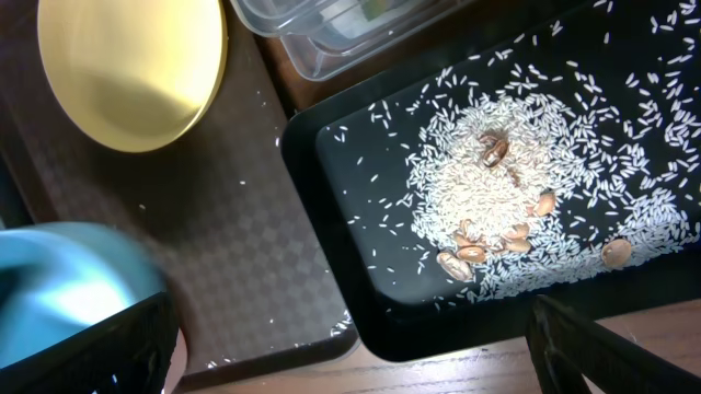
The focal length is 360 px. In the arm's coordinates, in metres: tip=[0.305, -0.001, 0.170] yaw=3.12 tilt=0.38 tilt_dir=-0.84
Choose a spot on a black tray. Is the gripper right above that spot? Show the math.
Black tray: pixel (405, 333)
Where the gripper would land: (411, 208)
Offset right in the image ~ -0.001 m
Offset up in the image ~ -0.098 m
Image right, in the arm's axes = (cos(yaw), sin(yaw)) = (cos(3.12), sin(3.12)) = (-1.000, 0.022)
Image up, in the arm's axes = (-sin(yaw), cos(yaw)) = (-0.022, -1.000)
Move = offset right * image right + offset up * image up = -0.001 * (-1.000, 0.022) + (-0.098) * (-0.022, -1.000) = (0.003, 0.098) m
Goal = tip + move = (0.305, -0.001) + (0.003, 0.098) = (0.308, 0.097) m
Length of the move = sqrt(0.003**2 + 0.098**2) = 0.098 m
Lined up (within 0.02 m)? 0.098 >= 0.02, so no
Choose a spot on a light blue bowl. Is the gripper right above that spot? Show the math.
Light blue bowl: pixel (57, 258)
Where the gripper would land: (411, 208)
Offset right in the image ~ -0.219 m
Offset up in the image ~ -0.030 m
Image right, in the arm's axes = (cos(yaw), sin(yaw)) = (cos(3.12), sin(3.12)) = (-1.000, 0.022)
Image up, in the arm's axes = (-sin(yaw), cos(yaw)) = (-0.022, -1.000)
Move = offset right * image right + offset up * image up = -0.219 * (-1.000, 0.022) + (-0.030) * (-0.022, -1.000) = (0.220, 0.025) m
Goal = tip + move = (0.305, -0.001) + (0.220, 0.025) = (0.525, 0.024) m
Length of the move = sqrt(0.220**2 + 0.025**2) = 0.221 m
Lined up (within 0.02 m)? 0.221 >= 0.02, so no
